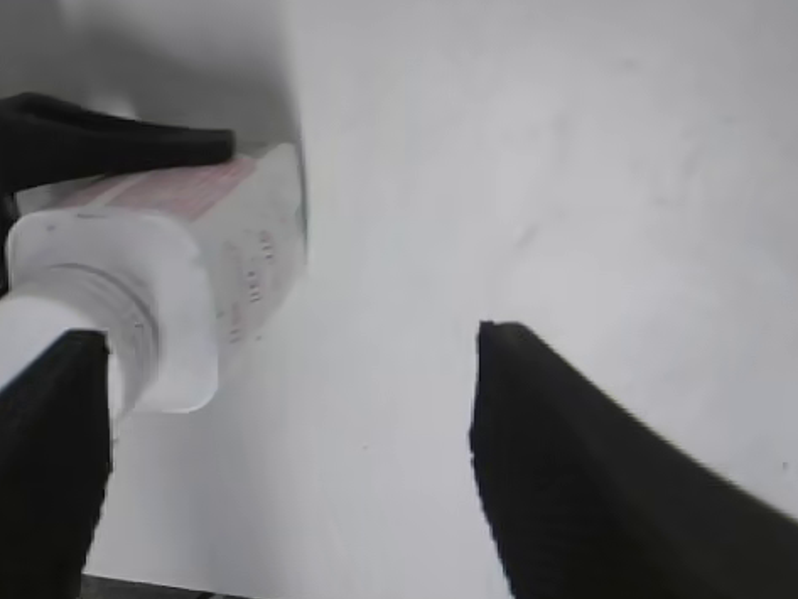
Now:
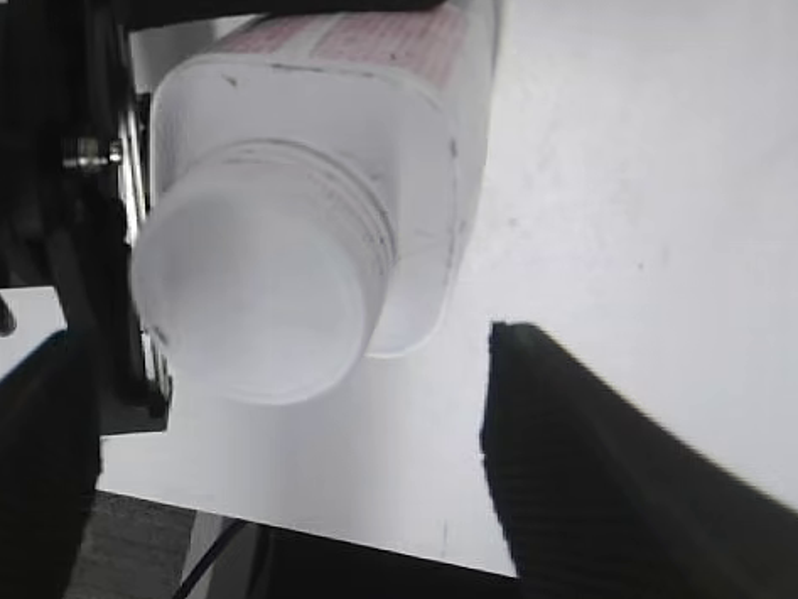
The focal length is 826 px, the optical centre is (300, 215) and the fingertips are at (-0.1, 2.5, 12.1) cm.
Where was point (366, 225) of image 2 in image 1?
[124, 317]
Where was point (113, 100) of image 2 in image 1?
out of view
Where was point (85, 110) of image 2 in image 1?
out of view
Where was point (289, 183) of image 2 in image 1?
[67, 289]
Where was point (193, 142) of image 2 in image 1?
[21, 270]
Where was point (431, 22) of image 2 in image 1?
[215, 172]
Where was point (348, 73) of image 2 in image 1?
[123, 217]
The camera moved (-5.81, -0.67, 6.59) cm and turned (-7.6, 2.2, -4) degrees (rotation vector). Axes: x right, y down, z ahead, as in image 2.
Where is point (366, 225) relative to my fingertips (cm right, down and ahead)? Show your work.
Same point in image 1: (124, 317)
Lens distortion: small
With the camera's turn undone = (124, 317) rotated by (7.6, -2.2, 4) degrees = (89, 194)
Shift in x = 89 − 366 = -277 px
Pixels from centre = 89 − 300 = -211 px
Depth = (focal length × move right − pixels from centre × move ahead) ÷ shift = (826 × (-5.81) − (-211) × 6.59) ÷ (-277) = (-4799.06 − (-1390.49)) ÷ (-277) = -3408.57 ÷ (-277) = 12.3 cm
Right of the camera = (x − centre x) × depth ÷ focal length = (366 − 300) × 12.3 ÷ 826 = 1.0 cm
Down from the camera = (y − centre y) × depth ÷ focal length = (225 − 215) × 12.3 ÷ 826 = 0.1 cm
Offset = (right, down, depth) − fingertips = (1.0, 0.1, 12.3) − (-0.1, 2.5, 12.1) = (1.1, -2.4, 0.2) cm
Between the fingers? no
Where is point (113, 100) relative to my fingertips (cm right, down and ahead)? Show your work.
Same point in image 1: out of view, so can't triangulate
Depth ≈ 17.2 cm
Right of the camera = (x − centre x) × depth ÷ focal length = (113 − 300) × 17.2 ÷ 826 = -3.9 cm
Down from the camera = (y − centre y) × depth ÷ focal length = (100 − 215) × 17.2 ÷ 826 = -2.4 cm
Offset = (right, down, depth) − fingertips = (-3.9, -2.4, 17.2) − (-0.1, 2.5, 12.1) = (-3.8, -4.9, 5.1) cm
Between the fingers? no
